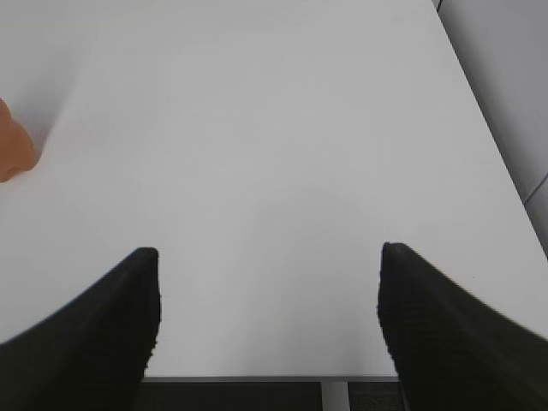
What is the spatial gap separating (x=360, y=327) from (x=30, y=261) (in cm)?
30.0

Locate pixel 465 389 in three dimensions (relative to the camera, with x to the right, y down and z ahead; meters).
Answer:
(0.033, 0.034, 0.073)

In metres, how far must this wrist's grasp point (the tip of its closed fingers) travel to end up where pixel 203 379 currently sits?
0.255

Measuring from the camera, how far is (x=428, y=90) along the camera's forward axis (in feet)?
1.770

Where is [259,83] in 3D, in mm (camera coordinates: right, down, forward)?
(-21, -136, 538)

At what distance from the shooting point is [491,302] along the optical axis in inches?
14.76

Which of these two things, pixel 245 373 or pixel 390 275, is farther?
pixel 245 373

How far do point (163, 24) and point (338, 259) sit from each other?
0.427m

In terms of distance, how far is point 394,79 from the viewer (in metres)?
0.551

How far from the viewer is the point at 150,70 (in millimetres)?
544

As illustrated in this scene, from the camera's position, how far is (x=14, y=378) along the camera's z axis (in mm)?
63

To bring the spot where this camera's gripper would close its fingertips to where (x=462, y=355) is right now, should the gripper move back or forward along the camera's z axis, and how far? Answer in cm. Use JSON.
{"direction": "back", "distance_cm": 4.7}

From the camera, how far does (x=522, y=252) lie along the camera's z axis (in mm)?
405

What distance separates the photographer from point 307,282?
1.248 ft

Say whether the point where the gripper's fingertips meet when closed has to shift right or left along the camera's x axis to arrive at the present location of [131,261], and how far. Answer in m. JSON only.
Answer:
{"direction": "left", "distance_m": 0.035}

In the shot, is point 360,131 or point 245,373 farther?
point 360,131

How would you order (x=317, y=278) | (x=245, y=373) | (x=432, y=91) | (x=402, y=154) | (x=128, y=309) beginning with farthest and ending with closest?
(x=432, y=91), (x=402, y=154), (x=317, y=278), (x=245, y=373), (x=128, y=309)

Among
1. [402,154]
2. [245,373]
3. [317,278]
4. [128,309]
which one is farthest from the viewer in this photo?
[402,154]

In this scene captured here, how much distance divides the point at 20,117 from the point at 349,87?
0.393m

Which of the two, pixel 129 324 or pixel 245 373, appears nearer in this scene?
pixel 129 324

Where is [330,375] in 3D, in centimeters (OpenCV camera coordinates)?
(4.3, 14.8, 33.7)

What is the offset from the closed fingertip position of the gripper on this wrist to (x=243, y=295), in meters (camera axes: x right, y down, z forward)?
(-0.027, 0.068, 0.250)

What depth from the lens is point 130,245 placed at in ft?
1.301

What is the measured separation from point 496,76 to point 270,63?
30.1 cm

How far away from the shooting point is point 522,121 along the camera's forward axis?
1.682ft

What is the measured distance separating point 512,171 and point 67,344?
570 millimetres

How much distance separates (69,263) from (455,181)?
394 mm
